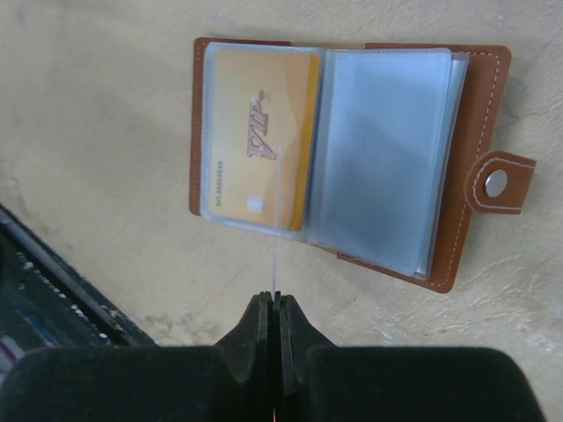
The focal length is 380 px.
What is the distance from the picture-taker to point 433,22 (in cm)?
16.2

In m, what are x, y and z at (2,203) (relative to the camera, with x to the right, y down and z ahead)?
(-0.273, -0.007, 0.369)

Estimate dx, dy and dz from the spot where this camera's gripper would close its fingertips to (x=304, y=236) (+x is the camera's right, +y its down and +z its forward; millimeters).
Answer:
(14, -15, 51)

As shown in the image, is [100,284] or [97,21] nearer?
[97,21]

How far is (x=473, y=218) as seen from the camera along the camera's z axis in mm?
171

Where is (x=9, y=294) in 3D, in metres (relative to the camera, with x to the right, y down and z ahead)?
(-0.282, 0.086, 0.389)

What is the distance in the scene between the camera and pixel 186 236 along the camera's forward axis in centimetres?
25.9

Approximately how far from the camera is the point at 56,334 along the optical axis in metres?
0.359

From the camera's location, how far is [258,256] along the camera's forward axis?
23.3 cm

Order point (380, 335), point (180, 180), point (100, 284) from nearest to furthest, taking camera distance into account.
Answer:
point (380, 335) < point (180, 180) < point (100, 284)

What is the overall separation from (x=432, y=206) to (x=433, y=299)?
5.7cm

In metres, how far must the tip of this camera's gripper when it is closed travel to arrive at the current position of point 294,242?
0.073

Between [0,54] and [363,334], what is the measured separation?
0.360 metres

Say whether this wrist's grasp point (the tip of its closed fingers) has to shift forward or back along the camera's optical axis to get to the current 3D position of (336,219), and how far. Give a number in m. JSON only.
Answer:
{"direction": "forward", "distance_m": 0.039}

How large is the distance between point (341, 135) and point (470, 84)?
0.056 meters

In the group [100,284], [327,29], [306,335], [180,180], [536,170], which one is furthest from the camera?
[100,284]

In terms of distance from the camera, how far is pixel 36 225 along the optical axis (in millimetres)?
347

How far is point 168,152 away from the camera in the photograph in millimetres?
250

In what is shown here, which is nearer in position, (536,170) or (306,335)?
(306,335)

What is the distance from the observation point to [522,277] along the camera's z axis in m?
0.166

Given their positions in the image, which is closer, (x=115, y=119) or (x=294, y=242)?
(x=294, y=242)

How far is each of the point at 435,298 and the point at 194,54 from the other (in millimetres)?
182

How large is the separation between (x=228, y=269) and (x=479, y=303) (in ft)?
0.478

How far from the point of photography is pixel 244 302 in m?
0.247

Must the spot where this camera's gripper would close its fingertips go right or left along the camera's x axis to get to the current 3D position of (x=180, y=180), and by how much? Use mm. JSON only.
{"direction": "left", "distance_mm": 64}

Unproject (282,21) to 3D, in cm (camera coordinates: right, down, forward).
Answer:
(0.1, -9.6, 19.4)

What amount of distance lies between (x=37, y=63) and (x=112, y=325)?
0.219m
